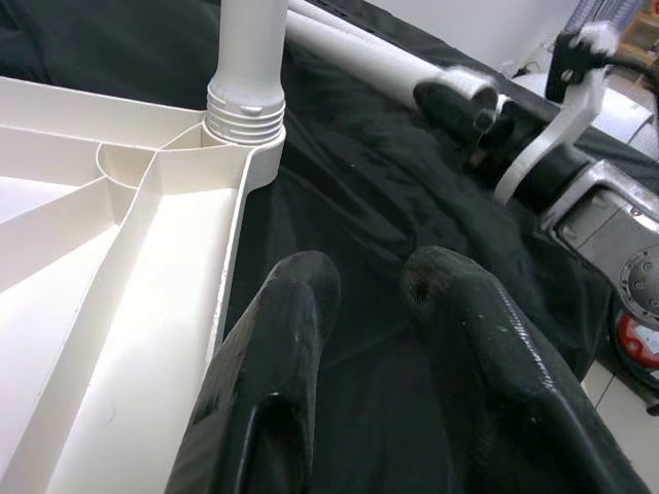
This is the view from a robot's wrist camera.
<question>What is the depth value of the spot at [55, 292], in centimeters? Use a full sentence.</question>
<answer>The z-distance from the camera to the spot at [55, 292] is 20.5 cm.</answer>
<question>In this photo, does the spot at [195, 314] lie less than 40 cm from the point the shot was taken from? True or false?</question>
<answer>true</answer>
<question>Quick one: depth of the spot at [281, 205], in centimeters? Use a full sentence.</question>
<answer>The distance between the lens and the spot at [281, 205] is 29.1 cm.</answer>
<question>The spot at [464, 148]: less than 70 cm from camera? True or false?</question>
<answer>true</answer>
